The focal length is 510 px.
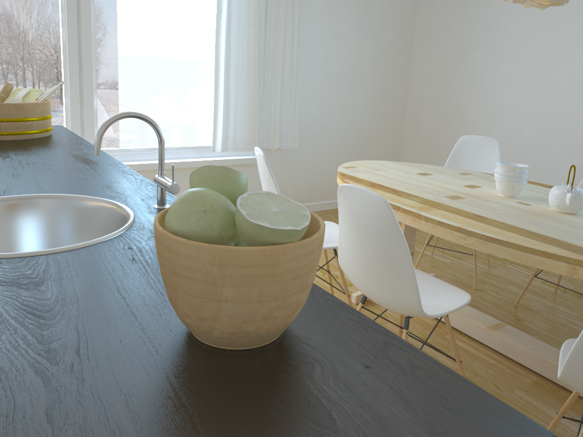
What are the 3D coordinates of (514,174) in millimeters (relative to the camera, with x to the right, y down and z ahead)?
(1057, -209, 2400)

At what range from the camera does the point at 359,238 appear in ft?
5.88

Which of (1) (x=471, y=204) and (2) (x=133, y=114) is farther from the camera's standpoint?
(1) (x=471, y=204)

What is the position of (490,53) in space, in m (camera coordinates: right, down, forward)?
(1.67, -1.39, 4.20)

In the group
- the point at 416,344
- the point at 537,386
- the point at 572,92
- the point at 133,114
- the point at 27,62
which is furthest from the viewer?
the point at 572,92

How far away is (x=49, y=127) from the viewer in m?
2.05

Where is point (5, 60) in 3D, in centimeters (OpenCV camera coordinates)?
(-179, -99, 312)

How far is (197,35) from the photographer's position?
375 centimetres

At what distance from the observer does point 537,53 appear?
12.7 feet

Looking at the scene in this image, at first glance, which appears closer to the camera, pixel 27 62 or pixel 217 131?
pixel 27 62

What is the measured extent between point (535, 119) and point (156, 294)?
3.95 meters

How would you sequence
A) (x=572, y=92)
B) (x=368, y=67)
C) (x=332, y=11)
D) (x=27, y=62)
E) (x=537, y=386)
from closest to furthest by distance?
(x=537, y=386) → (x=27, y=62) → (x=572, y=92) → (x=332, y=11) → (x=368, y=67)

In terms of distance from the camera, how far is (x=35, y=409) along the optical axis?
0.48m

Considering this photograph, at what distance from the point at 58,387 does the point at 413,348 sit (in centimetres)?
40

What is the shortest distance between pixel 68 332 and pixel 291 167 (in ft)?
12.7

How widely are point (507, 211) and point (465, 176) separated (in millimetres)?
758

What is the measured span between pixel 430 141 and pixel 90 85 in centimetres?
306

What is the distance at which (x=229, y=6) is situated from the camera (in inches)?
145

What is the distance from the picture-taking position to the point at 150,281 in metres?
0.77

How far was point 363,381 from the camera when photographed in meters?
0.56

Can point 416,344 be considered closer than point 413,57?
Yes

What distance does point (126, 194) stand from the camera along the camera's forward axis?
49.1 inches

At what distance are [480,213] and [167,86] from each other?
99.5 inches
